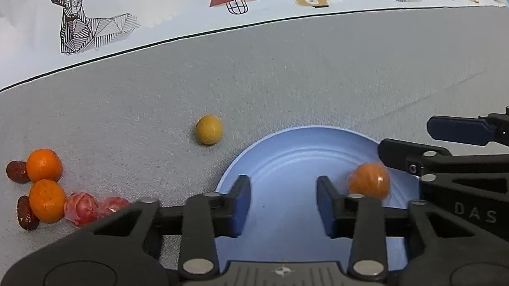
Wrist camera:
> If the photo were mistakenly rotated 180 degrees and then flipped left-to-right, which side of centre would the orange seen at (44,164) be on, left or right?
left
> Suppose the picture is reflected across a vertical line. Would the small yellow-brown round fruit seen at (208,127) then sit to the right or left of the orange seen at (44,164)?
left
> Looking from the camera, where would a wedge on the small yellow-brown round fruit seen at (208,127) stop it from drifting sideways into the red fruit seen at (80,206), left or right?
left
> After a vertical flip of this frame, where would the red fruit seen at (80,206) appear: left or right?
left
